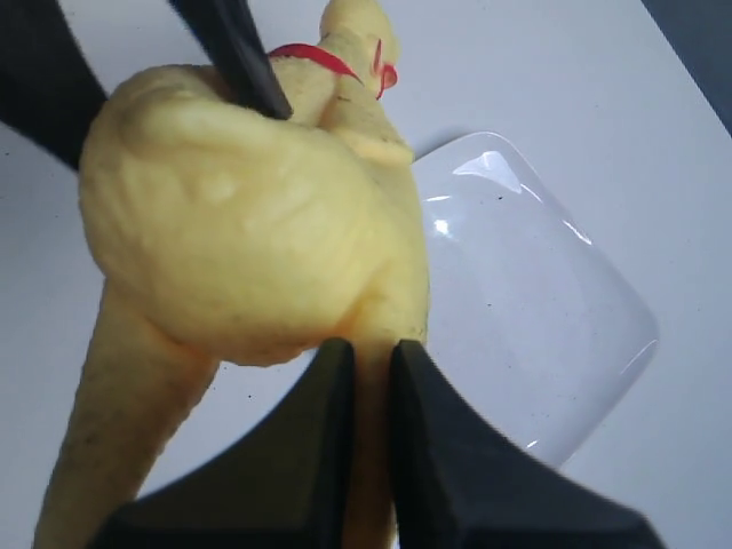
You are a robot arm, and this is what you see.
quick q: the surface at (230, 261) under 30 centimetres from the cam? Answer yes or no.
Yes
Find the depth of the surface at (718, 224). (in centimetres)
55.4 centimetres.
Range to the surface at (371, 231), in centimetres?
12.7 centimetres from the camera.
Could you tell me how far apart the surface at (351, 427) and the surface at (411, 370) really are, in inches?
Around 0.9 inches, point to point.
